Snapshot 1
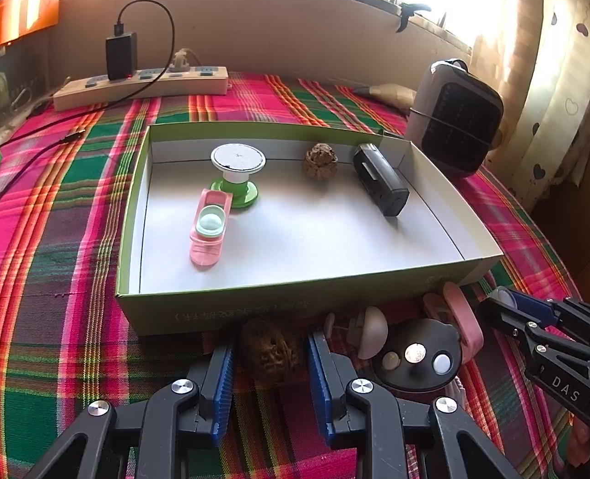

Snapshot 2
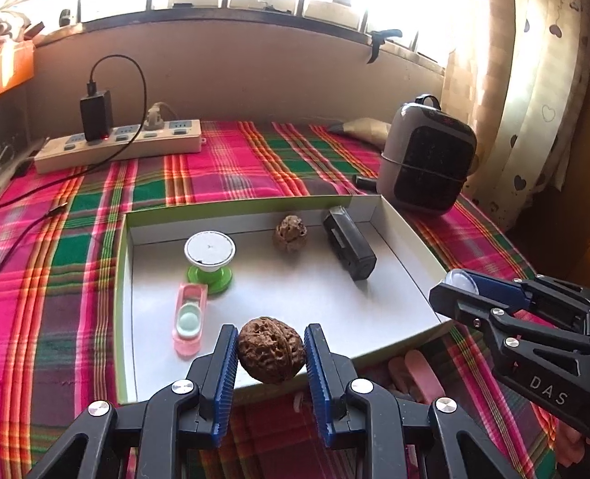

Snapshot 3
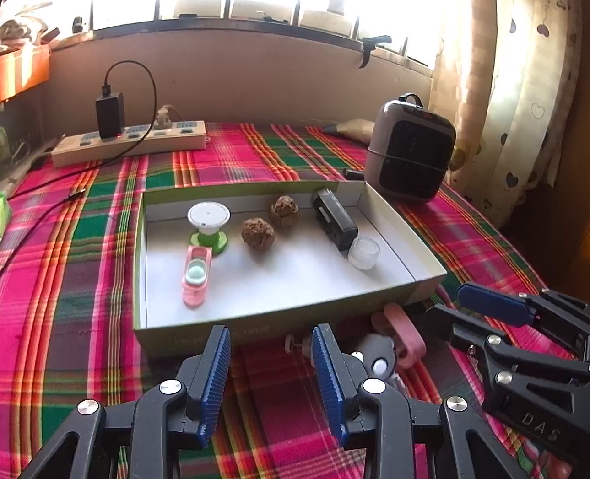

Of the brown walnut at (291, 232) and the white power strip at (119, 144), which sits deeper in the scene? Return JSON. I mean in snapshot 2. {"answer": "white power strip"}
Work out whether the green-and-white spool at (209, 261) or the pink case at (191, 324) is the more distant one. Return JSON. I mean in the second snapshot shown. {"answer": "green-and-white spool"}
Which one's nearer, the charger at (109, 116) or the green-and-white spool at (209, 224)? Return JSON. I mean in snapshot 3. {"answer": "green-and-white spool"}
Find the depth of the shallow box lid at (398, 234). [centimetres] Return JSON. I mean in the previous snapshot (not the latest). {"answer_cm": 26.0}
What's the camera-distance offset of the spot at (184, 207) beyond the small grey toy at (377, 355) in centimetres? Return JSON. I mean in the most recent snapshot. {"answer_cm": 9.2}
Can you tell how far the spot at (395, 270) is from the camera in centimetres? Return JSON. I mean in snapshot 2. {"answer_cm": 25.0}
